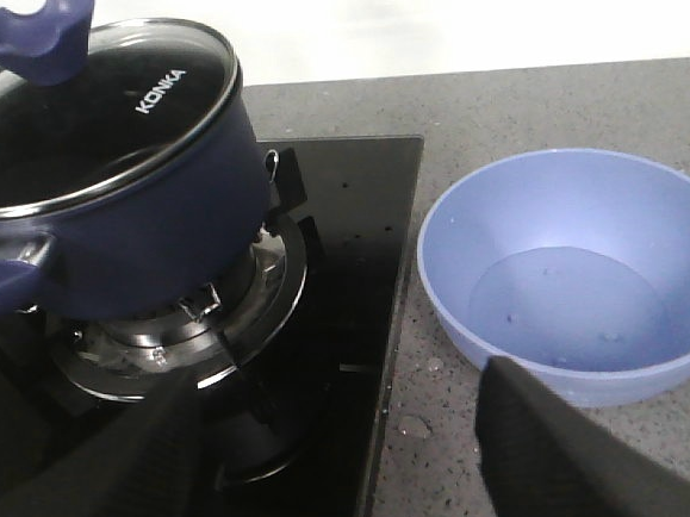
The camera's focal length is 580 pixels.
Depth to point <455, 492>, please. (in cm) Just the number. 28.5
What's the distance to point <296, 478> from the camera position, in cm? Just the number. 29.7
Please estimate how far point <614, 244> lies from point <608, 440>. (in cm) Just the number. 28.9
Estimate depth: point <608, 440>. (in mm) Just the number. 84
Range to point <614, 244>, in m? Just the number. 0.344
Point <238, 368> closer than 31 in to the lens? Yes
